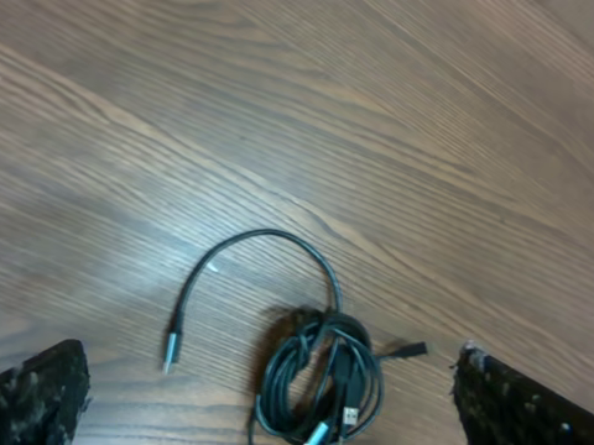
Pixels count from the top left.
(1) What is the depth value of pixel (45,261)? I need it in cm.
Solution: 26.3 cm
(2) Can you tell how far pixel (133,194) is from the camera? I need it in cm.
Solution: 29.0 cm
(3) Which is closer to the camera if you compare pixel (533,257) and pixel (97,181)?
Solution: Pixel (97,181)
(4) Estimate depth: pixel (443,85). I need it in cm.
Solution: 42.9 cm
